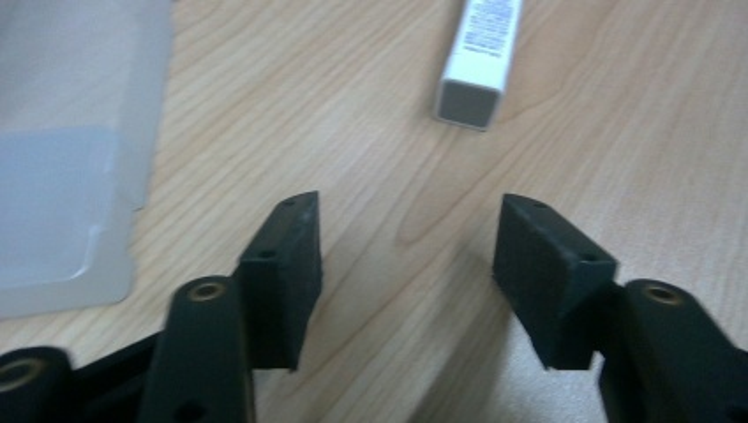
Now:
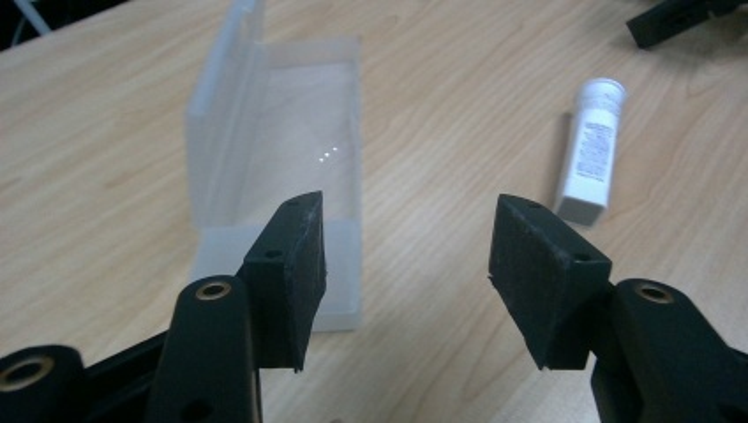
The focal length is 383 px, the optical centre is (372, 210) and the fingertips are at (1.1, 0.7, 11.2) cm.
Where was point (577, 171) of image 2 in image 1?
[465, 45]
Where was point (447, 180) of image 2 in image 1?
[294, 74]
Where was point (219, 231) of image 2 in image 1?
out of view
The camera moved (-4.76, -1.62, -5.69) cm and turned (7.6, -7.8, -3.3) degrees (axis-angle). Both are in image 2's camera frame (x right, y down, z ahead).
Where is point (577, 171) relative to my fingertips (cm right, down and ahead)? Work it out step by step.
Match in image 1: (465, 45)
Lens distortion: small
Without the rotation = (465, 45) rotated by (-7.6, 7.8, 3.3) degrees = (525, 104)
Disparity in y = 104 − 171 = -67 px
Pixels from centre = 104 − 210 = -106 px
Depth = (focal length × move down − pixels from centre × move ahead) ÷ disparity = (383 × (-1.62) − (-106) × (-5.69)) ÷ (-67) = (-620.46 − 603.14) ÷ (-67) = -1223.6 ÷ (-67) = 18.3 cm
Right of the camera = (x − centre x) × depth ÷ focal length = (577 − 372) × 18.3 ÷ 383 = 9.8 cm
Down from the camera = (y − centre y) × depth ÷ focal length = (171 − 210) × 18.3 ÷ 383 = -1.9 cm
Offset = (right, down, depth) − fingertips = (9.8, -1.9, 18.3) − (1.1, 0.7, 11.2) = (8.7, -2.6, 7.1) cm
Between the fingers? no
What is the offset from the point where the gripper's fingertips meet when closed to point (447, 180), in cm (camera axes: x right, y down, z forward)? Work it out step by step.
Match in image 1: (294, 74)
Lens distortion: small
Without the rotation = (294, 74) rotated by (-7.6, 7.8, 3.3) degrees = (355, 128)
Disparity in x = 355 − 447 = -92 px
Pixels from centre = 355 − 372 = -17 px
Depth = (focal length × move right − pixels from centre × move ahead) ÷ disparity = (383 × (-4.76) − (-17) × (-5.69)) ÷ (-92) = (-1823.08 − 96.73) ÷ (-92) = -1919.81 ÷ (-92) = 20.9 cm
Right of the camera = (x − centre x) × depth ÷ focal length = (447 − 372) × 20.9 ÷ 383 = 4.1 cm
Down from the camera = (y − centre y) × depth ÷ focal length = (180 − 210) × 20.9 ÷ 383 = -1.6 cm
Offset = (right, down, depth) − fingertips = (4.1, -1.6, 20.9) − (1.1, 0.7, 11.2) = (3.0, -2.3, 9.7) cm
Between the fingers? no
